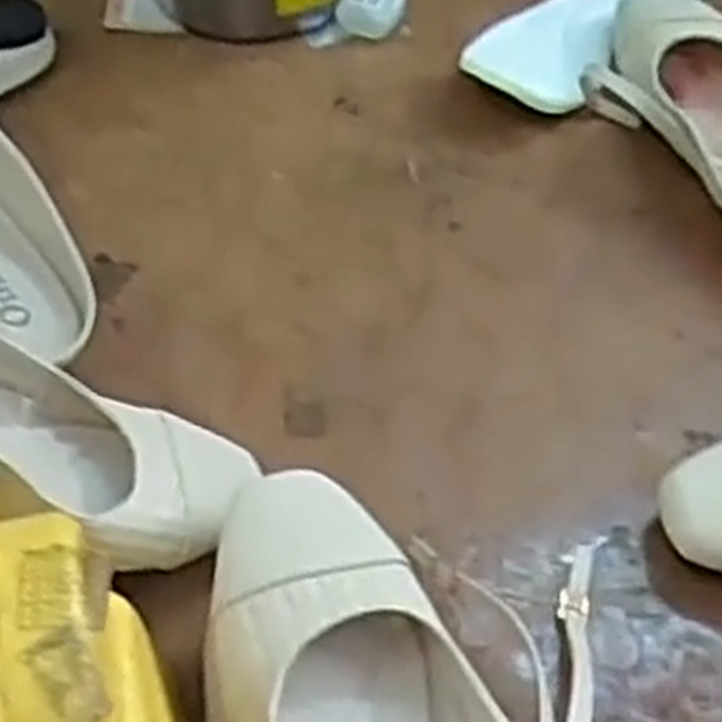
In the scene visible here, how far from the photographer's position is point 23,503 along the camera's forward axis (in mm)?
461

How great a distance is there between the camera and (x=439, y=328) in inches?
25.38

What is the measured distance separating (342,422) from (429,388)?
4.8cm

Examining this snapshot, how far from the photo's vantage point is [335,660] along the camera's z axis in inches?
18.42

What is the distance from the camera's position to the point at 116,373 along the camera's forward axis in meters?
0.610

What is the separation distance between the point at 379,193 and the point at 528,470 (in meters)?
0.188

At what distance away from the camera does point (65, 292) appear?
564 mm

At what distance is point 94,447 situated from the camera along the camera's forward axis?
1.806ft

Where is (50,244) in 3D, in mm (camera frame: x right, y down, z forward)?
(-139, -52, 562)

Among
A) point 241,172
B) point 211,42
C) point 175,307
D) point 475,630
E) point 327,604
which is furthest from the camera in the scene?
point 211,42

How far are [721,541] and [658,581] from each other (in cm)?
3.3

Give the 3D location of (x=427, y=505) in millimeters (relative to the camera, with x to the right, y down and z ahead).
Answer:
(29, 63, 568)

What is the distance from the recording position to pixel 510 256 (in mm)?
667

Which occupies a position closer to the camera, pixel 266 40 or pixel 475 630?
pixel 475 630

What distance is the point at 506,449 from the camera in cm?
59.5

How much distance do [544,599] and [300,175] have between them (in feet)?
0.900

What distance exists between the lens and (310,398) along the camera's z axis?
0.608 meters

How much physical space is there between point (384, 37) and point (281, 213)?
157mm

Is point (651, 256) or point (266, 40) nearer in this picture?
point (651, 256)

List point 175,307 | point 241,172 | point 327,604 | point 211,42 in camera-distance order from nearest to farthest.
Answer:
point 327,604
point 175,307
point 241,172
point 211,42

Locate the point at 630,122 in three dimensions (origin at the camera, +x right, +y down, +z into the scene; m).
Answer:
(0.145, -0.129, 0.700)

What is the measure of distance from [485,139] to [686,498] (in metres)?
0.258

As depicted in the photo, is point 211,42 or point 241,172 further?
point 211,42
